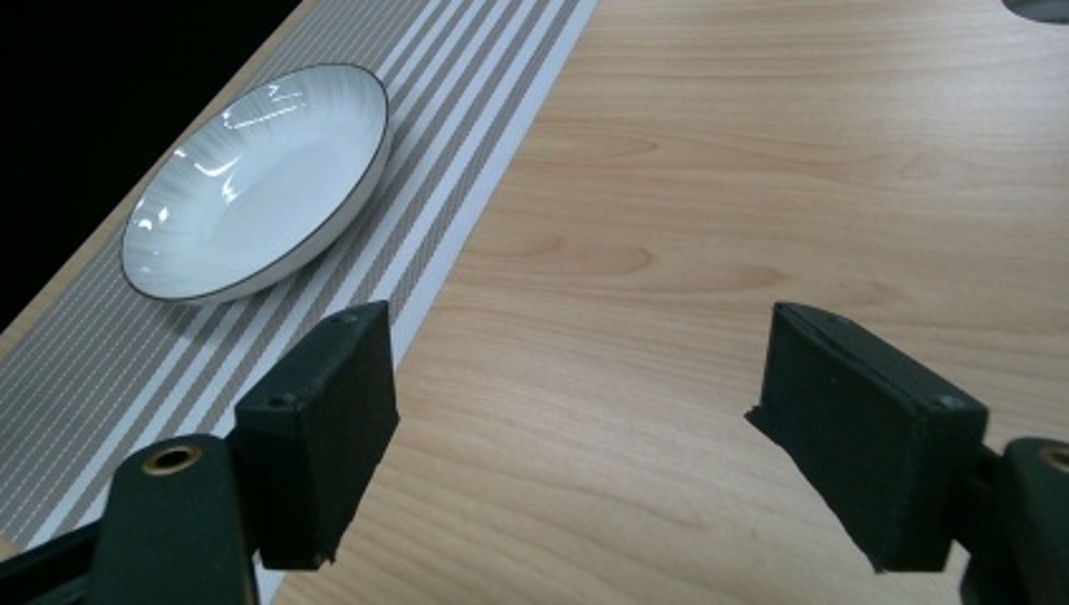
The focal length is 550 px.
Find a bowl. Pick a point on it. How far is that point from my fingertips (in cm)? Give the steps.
Where the fingertips would meet: at (577, 334), depth ≈ 11.2 cm
Bowl: at (258, 192), depth ≈ 35.2 cm
Forward = object depth − fingertip depth = 35.2 − 11.2 = 24.0 cm
Right of the fingertips ≈ -18.6 cm
Down from the fingertips ≈ -7.7 cm
Distance = √(forward² + right² + down²) = √(24.0² + (-18.6)² + (-7.7)²) = 31.3 cm
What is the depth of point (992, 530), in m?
0.061
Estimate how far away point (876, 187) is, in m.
0.207
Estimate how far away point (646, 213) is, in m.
0.238
